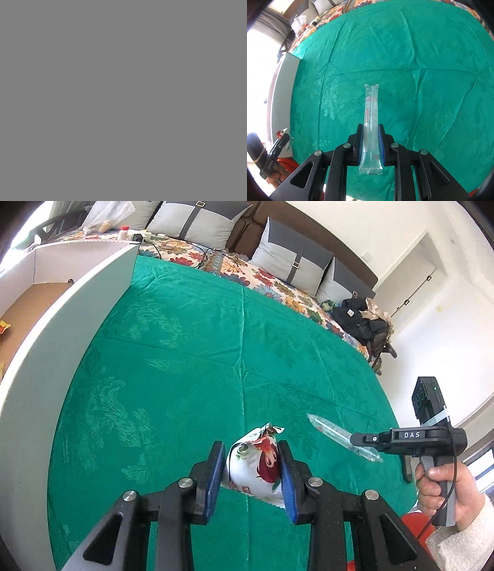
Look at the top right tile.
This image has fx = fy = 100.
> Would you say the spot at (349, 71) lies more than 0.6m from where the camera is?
No.
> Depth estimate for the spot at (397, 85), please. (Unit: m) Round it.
Close to 0.17m.
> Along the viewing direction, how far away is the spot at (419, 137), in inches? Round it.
About 6in from the camera.
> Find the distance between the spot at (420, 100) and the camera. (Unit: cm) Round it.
Roughly 15cm from the viewpoint.
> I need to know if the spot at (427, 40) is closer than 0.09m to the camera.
No.
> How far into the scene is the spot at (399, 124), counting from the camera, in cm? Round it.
Its depth is about 16cm.
